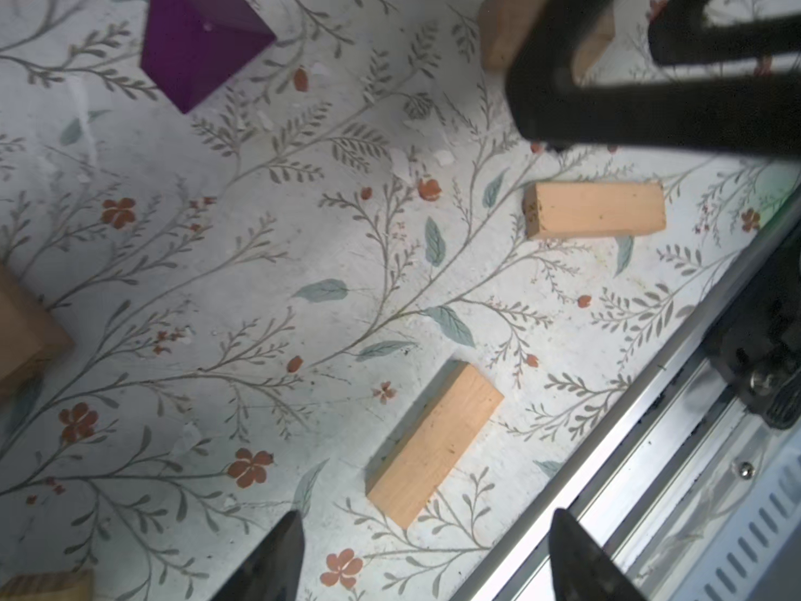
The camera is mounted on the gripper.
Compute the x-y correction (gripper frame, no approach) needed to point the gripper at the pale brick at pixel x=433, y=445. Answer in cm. right 1 cm and down 4 cm
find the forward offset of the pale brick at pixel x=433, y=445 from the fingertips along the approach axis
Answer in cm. approx. 7 cm
